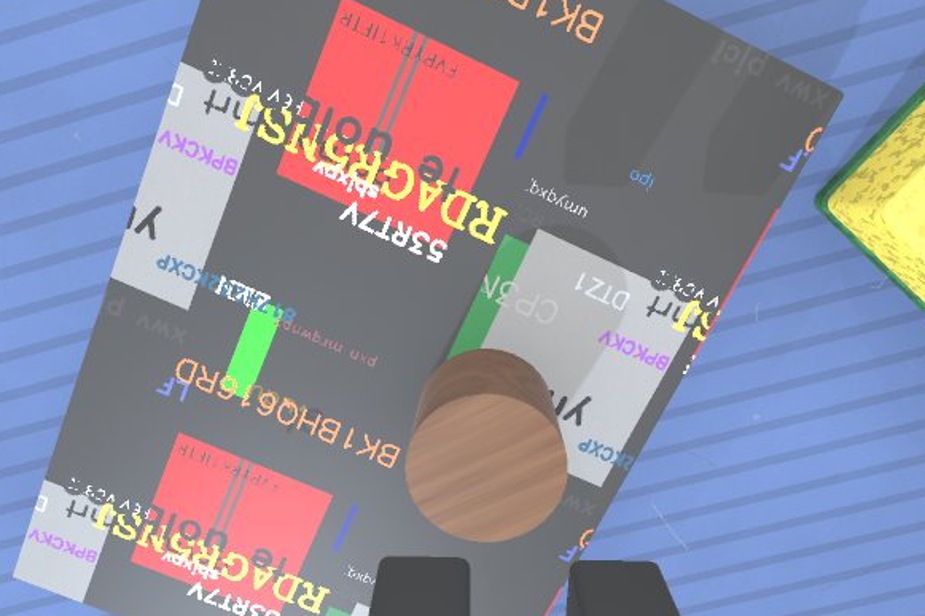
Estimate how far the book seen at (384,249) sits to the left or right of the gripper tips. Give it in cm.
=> 2.7 cm left
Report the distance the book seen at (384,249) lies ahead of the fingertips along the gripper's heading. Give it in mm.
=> about 63 mm
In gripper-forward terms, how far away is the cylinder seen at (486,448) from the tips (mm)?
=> about 32 mm
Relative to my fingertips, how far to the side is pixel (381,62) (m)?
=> 0.026 m left
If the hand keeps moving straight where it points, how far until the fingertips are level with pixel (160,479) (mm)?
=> about 64 mm
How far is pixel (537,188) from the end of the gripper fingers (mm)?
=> about 85 mm
